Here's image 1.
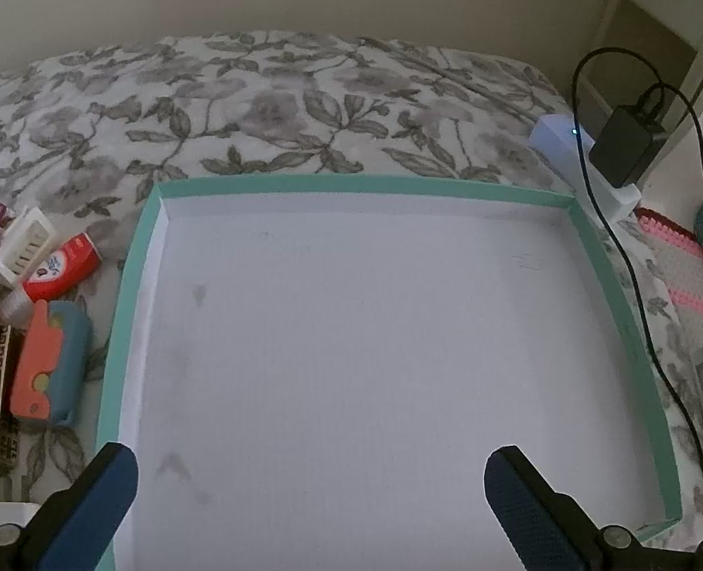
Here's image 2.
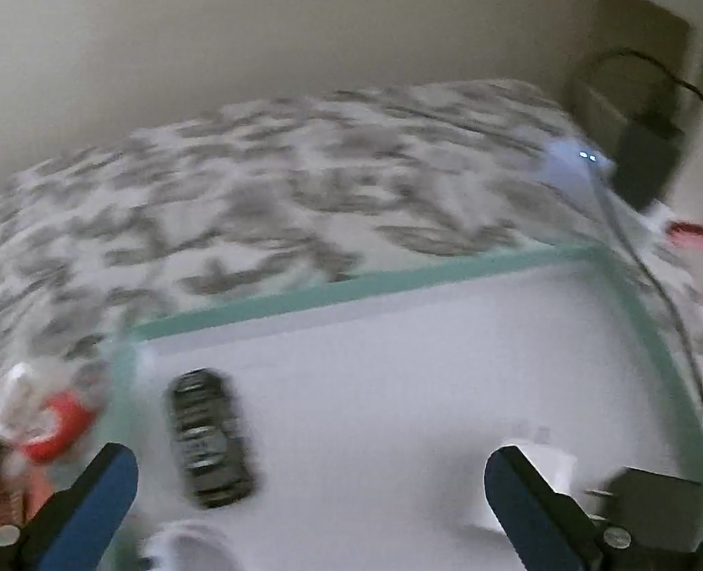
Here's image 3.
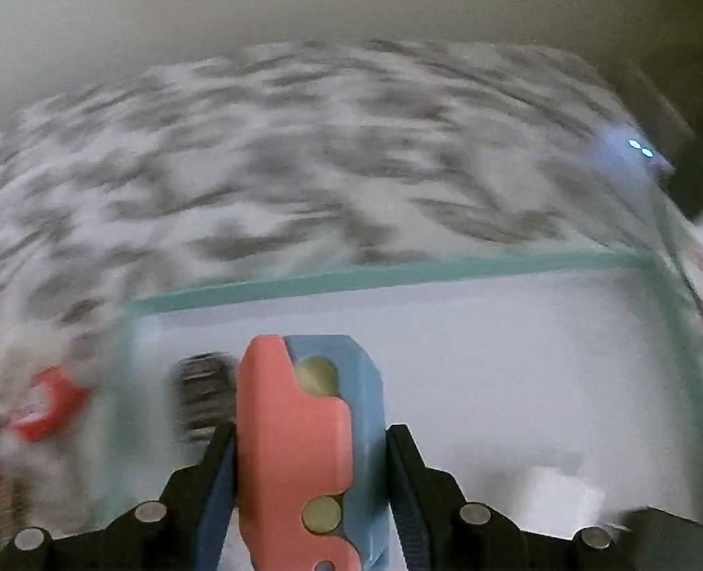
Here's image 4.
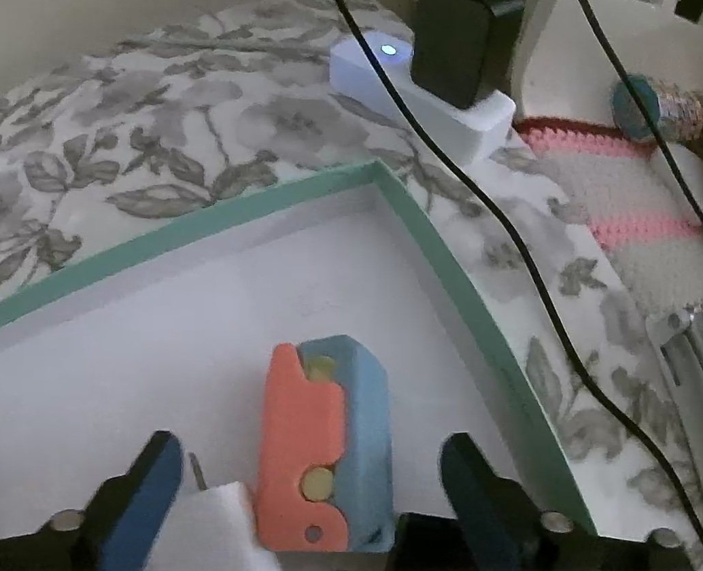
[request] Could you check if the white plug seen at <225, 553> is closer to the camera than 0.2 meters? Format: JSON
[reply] {"value": true}
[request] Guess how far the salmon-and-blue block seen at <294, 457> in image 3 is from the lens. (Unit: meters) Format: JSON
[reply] {"value_m": 0.097}
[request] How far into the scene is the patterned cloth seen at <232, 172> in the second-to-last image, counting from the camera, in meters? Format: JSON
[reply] {"value_m": 0.274}
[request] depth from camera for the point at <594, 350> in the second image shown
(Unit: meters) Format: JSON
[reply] {"value_m": 0.217}
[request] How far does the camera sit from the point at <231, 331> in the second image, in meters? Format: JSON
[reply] {"value_m": 0.227}
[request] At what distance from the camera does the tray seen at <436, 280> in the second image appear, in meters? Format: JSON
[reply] {"value_m": 0.231}
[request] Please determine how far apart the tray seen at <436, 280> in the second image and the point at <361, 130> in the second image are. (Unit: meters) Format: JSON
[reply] {"value_m": 0.209}
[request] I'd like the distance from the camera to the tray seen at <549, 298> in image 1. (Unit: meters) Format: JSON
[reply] {"value_m": 0.255}
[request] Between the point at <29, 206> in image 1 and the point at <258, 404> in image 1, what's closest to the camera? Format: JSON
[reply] {"value": "point at <258, 404> in image 1"}
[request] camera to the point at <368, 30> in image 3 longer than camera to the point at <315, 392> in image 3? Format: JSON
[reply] {"value": true}
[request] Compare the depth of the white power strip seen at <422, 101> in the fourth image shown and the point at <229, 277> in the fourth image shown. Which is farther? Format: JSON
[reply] {"value": "white power strip seen at <422, 101> in the fourth image shown"}
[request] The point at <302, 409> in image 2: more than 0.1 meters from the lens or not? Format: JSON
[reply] {"value": true}
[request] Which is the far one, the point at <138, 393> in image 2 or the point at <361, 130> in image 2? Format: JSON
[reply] {"value": "point at <361, 130> in image 2"}
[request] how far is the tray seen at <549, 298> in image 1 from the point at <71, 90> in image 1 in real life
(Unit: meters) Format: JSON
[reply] {"value_m": 0.500}
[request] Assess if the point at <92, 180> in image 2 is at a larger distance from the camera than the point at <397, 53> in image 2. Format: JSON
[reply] {"value": false}
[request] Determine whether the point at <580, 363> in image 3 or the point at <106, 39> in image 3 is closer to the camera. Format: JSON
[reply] {"value": "point at <580, 363> in image 3"}
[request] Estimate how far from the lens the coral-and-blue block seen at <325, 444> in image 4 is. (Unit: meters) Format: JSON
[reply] {"value_m": 0.113}
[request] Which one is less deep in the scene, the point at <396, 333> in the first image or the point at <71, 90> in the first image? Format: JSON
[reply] {"value": "point at <396, 333> in the first image"}
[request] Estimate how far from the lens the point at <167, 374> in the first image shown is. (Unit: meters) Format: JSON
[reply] {"value_m": 0.195}
